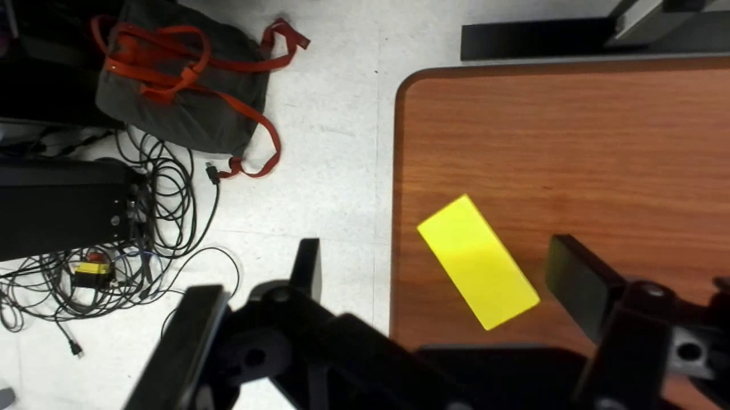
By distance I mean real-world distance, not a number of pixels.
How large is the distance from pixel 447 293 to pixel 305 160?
2.936 ft

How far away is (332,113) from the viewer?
1040 millimetres

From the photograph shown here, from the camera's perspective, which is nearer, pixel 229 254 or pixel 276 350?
pixel 276 350

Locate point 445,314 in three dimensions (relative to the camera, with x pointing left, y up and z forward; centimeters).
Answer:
(-4.3, -5.8, 22.2)

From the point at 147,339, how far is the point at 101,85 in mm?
830

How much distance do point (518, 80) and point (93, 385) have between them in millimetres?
1653

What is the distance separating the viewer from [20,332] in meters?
1.43

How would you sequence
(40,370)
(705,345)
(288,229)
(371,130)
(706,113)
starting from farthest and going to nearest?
(40,370) > (288,229) > (371,130) > (706,113) > (705,345)

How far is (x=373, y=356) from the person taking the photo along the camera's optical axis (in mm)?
85

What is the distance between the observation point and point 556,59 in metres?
0.84

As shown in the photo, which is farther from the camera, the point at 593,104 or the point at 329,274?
the point at 329,274

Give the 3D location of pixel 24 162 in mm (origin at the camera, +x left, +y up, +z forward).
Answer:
(787, 101, 970)

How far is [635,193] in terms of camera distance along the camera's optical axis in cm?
19.3

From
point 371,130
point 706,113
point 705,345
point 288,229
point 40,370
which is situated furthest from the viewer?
point 40,370

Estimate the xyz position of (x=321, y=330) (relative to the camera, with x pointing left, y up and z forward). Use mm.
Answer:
(10, -28, 93)

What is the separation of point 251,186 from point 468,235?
996mm

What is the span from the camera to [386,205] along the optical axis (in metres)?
1.03

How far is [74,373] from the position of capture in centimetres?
138.8

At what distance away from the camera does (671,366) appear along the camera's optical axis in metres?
0.12

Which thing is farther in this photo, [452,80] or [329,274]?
[329,274]

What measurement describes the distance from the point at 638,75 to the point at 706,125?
0.117 ft

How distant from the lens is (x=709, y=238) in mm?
187

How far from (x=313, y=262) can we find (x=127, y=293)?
1372 millimetres
